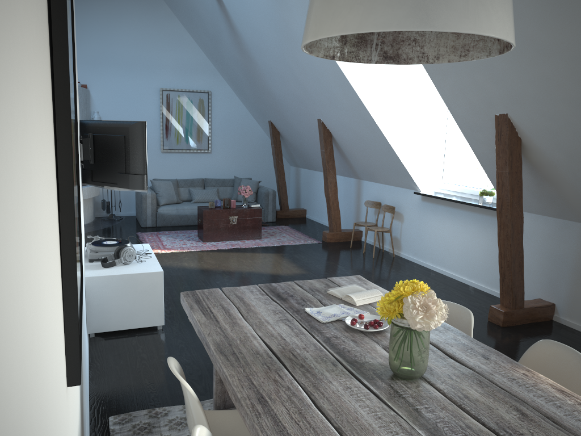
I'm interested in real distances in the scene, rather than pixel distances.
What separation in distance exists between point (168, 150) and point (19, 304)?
9.58 m

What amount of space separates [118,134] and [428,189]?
3927mm

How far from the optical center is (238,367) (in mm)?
1911

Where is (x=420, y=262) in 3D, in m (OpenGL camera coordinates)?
(1.70, -0.58, -6.59)

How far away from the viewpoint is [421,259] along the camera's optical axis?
6567mm

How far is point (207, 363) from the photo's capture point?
3.64m

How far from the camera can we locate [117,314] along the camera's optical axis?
4.07 m

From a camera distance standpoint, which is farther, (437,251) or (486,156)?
(437,251)

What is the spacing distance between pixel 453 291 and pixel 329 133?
10.2ft

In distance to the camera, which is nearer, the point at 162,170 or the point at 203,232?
the point at 203,232

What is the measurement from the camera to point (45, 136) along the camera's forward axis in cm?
78

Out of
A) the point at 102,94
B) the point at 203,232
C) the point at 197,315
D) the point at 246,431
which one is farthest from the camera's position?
the point at 102,94

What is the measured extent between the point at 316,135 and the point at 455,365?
21.0 ft

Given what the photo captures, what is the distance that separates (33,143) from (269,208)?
8.70 metres

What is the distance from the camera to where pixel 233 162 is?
1023 centimetres

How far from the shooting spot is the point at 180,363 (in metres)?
3.64

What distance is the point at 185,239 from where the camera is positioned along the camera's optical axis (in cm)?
767

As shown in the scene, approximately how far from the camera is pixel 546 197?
4533 millimetres

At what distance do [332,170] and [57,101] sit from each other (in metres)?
6.74

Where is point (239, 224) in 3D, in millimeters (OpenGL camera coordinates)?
(-776, -100, -7690)

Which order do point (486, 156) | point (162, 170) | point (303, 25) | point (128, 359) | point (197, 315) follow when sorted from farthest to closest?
1. point (162, 170)
2. point (303, 25)
3. point (486, 156)
4. point (128, 359)
5. point (197, 315)

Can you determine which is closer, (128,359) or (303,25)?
(128,359)

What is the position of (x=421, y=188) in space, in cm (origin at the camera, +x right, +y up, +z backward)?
(170, 39, -651)
